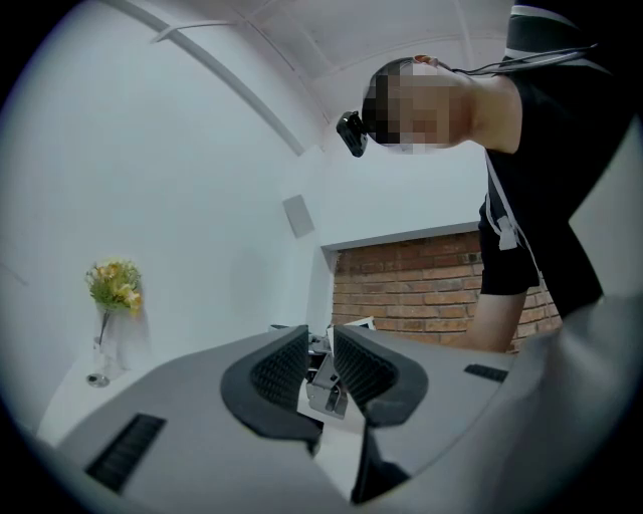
(1) Which is the far one, pixel (451, 287) or pixel (193, 183)?
Solution: Pixel (451, 287).
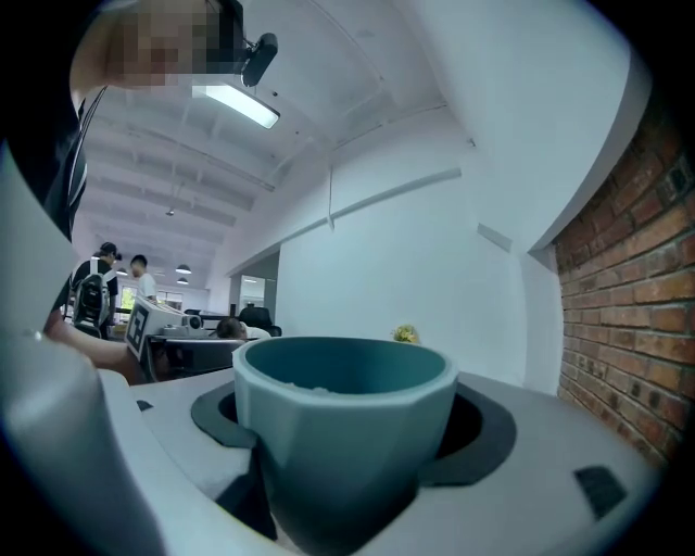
(2) Which is the far one, pixel (477, 150) or pixel (380, 182)?
Solution: Pixel (380, 182).
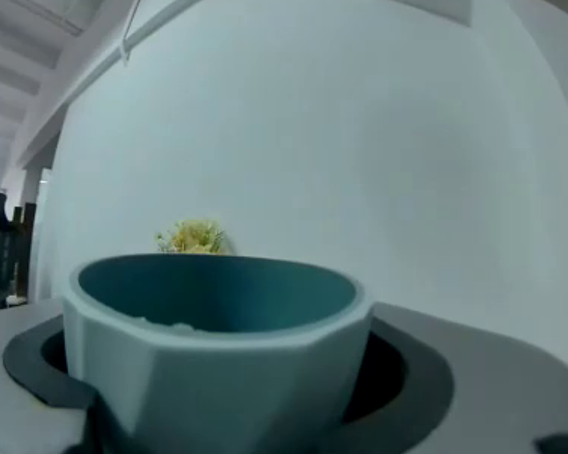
(3) Which is the far one, pixel (280, 76) or pixel (67, 237)?
Solution: Pixel (67, 237).
